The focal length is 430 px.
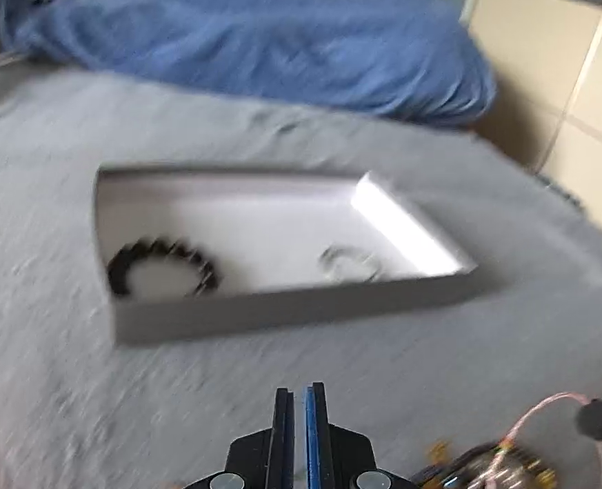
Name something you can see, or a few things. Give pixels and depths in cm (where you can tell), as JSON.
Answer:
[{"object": "pink chain necklace", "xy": [544, 407]}, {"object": "black beaded bracelet", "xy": [163, 270]}, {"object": "white shallow box", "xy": [399, 227], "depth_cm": 43.3}, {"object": "blue duvet", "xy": [261, 34], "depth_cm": 92.3}]

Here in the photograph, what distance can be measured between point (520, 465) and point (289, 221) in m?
0.292

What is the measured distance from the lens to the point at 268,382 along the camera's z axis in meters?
0.235

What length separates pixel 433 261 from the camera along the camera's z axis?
1.288 ft

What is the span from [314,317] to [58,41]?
0.889 metres

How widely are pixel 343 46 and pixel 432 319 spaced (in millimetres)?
889

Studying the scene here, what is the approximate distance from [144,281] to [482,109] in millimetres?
1059

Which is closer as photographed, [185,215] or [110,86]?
[185,215]

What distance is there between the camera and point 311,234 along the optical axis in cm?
39.9

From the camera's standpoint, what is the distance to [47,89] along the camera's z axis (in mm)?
650

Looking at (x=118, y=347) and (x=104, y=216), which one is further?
(x=104, y=216)

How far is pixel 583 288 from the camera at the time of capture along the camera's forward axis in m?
0.476

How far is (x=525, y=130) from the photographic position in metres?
1.559

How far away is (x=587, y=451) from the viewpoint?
232mm

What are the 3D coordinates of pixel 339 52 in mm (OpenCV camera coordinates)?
(96, -491, 1004)

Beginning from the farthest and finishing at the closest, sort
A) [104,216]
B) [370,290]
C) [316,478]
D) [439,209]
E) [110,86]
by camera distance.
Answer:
[110,86] → [439,209] → [104,216] → [370,290] → [316,478]

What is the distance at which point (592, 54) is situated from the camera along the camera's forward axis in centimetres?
121.3

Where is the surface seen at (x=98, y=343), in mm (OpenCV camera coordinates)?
(-120, 55, 226)
